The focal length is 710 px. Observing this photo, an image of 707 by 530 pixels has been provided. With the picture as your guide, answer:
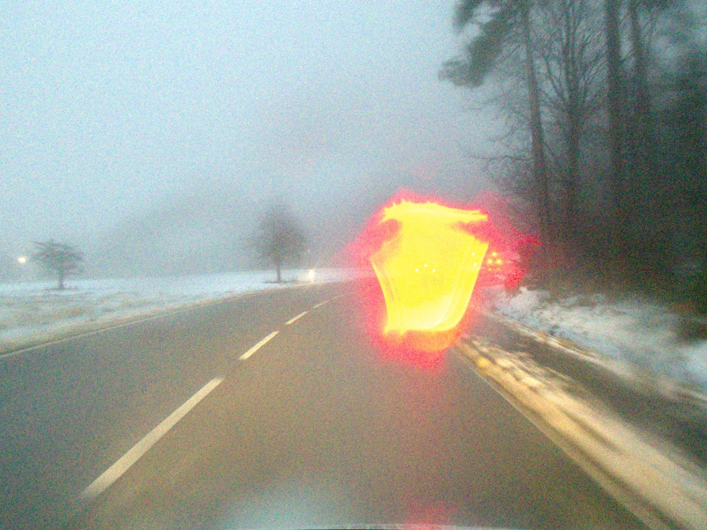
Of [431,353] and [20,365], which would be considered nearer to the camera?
[20,365]

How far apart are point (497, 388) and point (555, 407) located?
1.39 m

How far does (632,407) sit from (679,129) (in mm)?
13106

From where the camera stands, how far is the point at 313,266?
158ft

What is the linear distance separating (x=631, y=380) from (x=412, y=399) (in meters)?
2.91

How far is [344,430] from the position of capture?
653cm

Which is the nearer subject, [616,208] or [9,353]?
[9,353]

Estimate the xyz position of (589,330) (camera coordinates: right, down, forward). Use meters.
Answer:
(5.75, 1.51, 17.45)

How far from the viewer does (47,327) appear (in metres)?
14.6

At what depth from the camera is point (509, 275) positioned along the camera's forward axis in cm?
3756

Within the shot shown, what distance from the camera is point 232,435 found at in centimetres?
626

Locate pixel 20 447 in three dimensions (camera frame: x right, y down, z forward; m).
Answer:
(-2.61, 1.37, 5.59)

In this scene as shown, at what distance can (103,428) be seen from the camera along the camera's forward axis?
6.32 metres

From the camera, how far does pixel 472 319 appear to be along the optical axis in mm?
17984

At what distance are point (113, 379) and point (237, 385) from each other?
60.0 inches

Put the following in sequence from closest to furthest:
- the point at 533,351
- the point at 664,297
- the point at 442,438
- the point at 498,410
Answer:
the point at 442,438, the point at 498,410, the point at 533,351, the point at 664,297

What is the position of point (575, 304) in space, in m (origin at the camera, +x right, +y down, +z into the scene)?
(6.71, 1.13, 21.67)

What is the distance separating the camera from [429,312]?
22.4 meters

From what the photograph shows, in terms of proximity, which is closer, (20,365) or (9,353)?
(20,365)

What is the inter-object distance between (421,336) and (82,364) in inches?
291

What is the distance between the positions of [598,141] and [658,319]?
4160 mm

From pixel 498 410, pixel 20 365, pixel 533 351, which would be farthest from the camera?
pixel 533 351

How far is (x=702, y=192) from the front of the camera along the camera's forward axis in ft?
53.7
